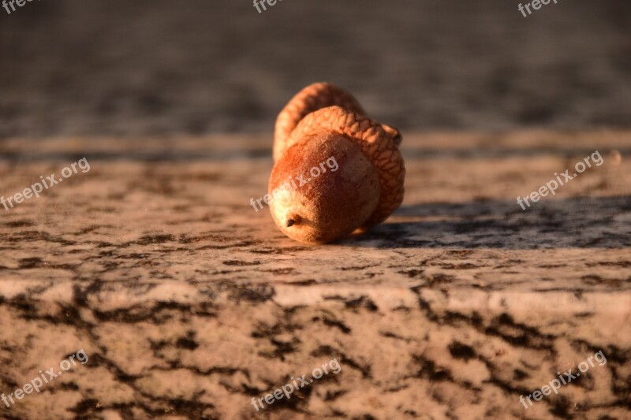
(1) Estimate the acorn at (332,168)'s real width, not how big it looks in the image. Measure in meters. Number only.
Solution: 0.017
